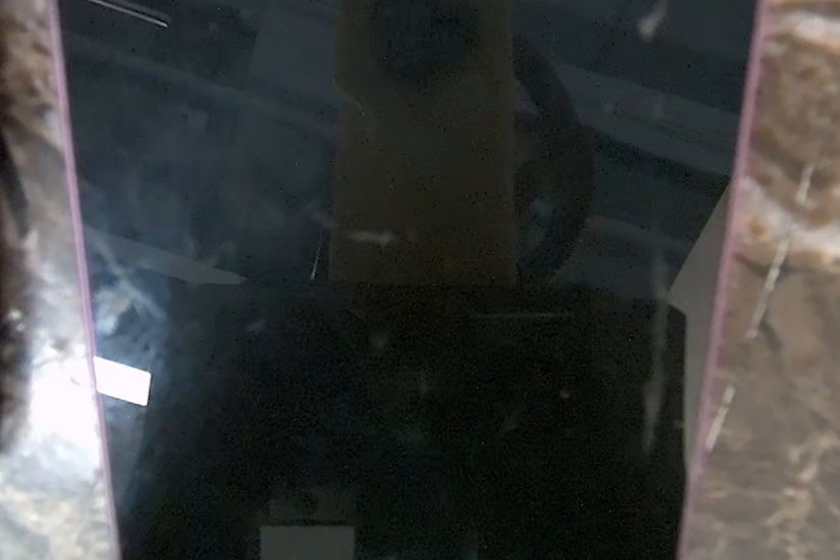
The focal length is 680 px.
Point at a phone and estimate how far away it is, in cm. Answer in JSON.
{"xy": [327, 86], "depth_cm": 7.7}
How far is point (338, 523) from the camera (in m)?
0.085
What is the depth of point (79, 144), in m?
0.080
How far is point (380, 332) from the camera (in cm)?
8.1
